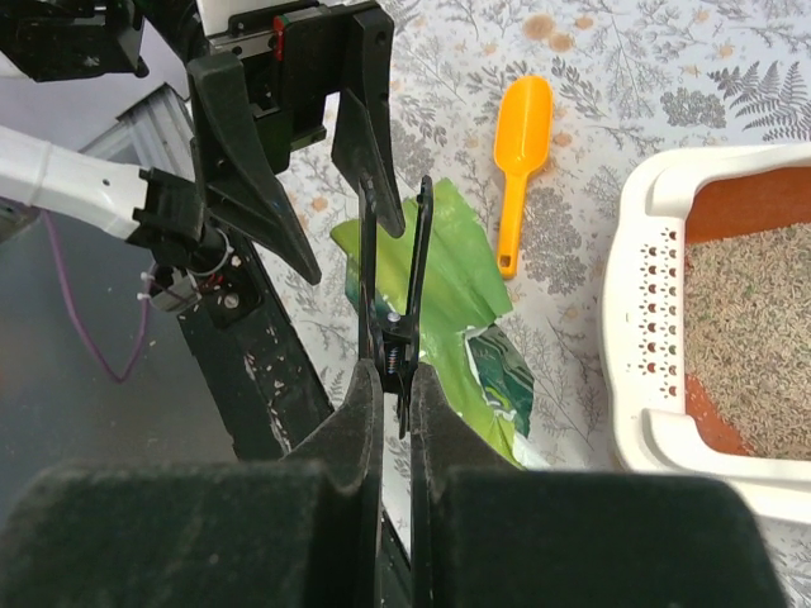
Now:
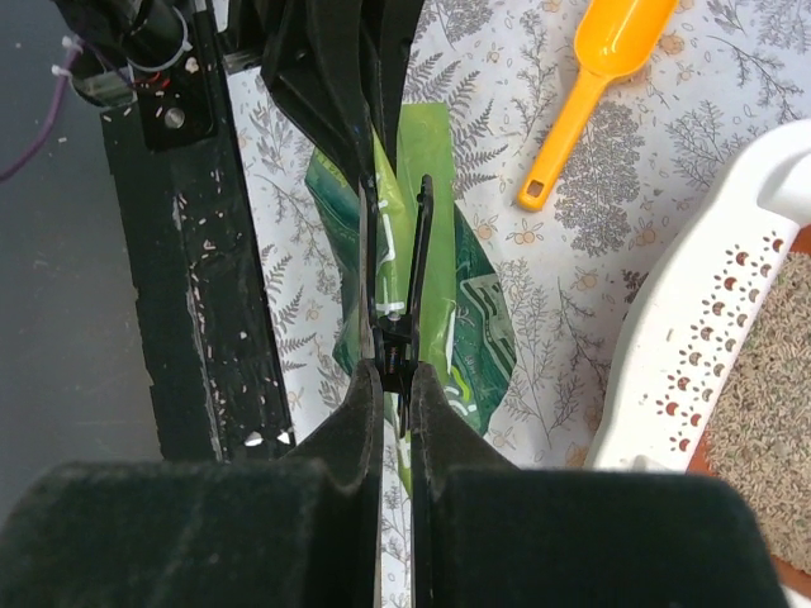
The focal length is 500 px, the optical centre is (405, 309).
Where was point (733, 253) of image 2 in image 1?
[645, 250]
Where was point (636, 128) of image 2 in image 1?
[561, 199]
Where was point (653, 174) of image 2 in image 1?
[586, 224]
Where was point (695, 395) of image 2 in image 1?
[664, 353]
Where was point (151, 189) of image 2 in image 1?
[225, 356]
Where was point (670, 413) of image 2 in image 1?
[652, 371]
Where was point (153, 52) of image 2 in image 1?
[207, 261]
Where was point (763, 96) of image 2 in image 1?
[639, 150]
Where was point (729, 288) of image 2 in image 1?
[653, 273]
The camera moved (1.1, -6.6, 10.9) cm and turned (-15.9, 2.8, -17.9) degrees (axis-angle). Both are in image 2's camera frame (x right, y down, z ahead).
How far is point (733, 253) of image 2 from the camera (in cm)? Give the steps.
Match in image 1: (645, 250)
Lens distortion: small
Corrected for the turn = (645, 250) rotated by (15.9, -2.8, 17.9) degrees = (656, 184)
Disparity in x = 656 - 733 = -77 px
Pixels from centre = 656 - 405 = 251 px
Depth = (focal length * move right - pixels from centre * move ahead) / disparity = (500 * 1.1 - 251 * 10.9) / (-77) = (550 - 2735.9) / (-77) = -2185.9 / (-77) = 28.4 cm
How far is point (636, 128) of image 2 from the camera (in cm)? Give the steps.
Match in image 1: (561, 199)
Lens distortion: small
Corrected for the turn = (561, 199) rotated by (15.9, -2.8, 17.9) degrees = (598, 102)
Disparity in x = 598 - 636 = -38 px
Pixels from centre = 598 - 405 = 193 px
Depth = (focal length * move right - pixels from centre * move ahead) / disparity = (500 * 1.1 - 193 * 10.9) / (-38) = (550 - 2103.7) / (-38) = -1553.7 / (-38) = 40.9 cm
